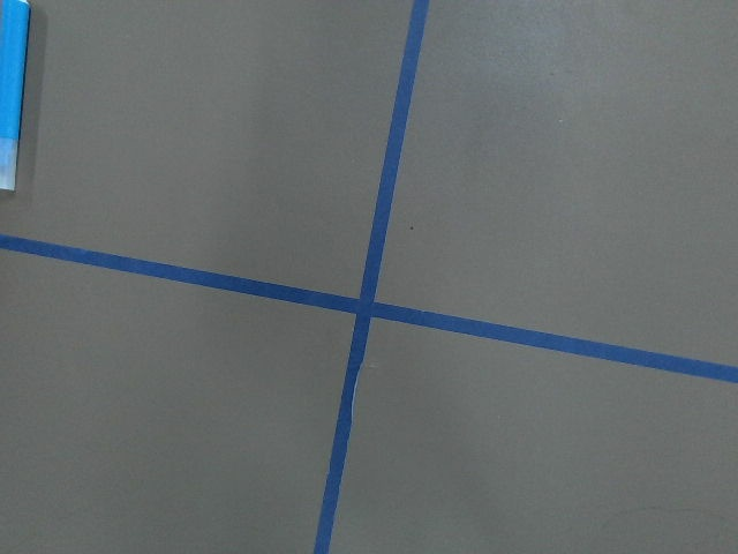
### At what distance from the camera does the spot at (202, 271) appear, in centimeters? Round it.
36 cm

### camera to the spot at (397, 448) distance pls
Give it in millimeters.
356 mm

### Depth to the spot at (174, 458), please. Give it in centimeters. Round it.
37 cm

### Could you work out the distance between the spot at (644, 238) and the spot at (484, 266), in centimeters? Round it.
10 cm

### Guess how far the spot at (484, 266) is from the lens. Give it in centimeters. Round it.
34 cm

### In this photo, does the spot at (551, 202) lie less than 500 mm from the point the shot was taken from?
yep

